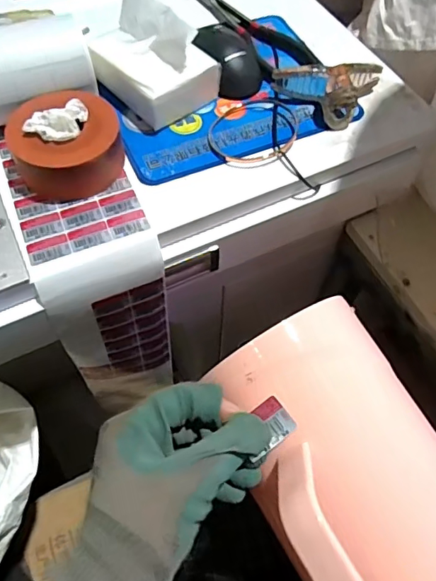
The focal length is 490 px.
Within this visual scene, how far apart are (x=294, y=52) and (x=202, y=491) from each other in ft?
1.626

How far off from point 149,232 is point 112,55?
0.193 meters

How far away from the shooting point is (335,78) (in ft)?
1.615

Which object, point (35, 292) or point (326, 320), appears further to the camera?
point (35, 292)

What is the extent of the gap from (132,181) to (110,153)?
0.032 metres

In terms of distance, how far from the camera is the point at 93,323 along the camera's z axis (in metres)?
0.473

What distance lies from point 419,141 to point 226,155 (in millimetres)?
219

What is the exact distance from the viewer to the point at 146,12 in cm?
47.5

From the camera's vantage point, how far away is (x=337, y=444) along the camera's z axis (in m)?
0.323

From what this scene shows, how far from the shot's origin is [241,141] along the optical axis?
49.1 centimetres

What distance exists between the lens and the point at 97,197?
45.3 cm

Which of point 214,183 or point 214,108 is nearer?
point 214,183

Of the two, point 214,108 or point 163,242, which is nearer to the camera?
point 163,242

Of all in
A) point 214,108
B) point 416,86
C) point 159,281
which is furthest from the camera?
point 416,86

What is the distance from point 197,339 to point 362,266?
23.2cm

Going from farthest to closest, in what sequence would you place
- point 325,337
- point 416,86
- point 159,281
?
point 416,86 > point 159,281 > point 325,337

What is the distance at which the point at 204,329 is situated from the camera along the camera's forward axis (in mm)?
654

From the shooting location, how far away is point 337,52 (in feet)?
1.871

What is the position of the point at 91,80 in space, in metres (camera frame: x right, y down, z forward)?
(-0.122, -0.203, 0.470)

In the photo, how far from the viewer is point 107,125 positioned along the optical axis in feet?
1.441

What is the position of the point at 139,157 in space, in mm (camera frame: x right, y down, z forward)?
(-76, -129, 473)

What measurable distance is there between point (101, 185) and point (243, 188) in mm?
133

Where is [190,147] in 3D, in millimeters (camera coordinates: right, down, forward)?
(-28, -142, 485)
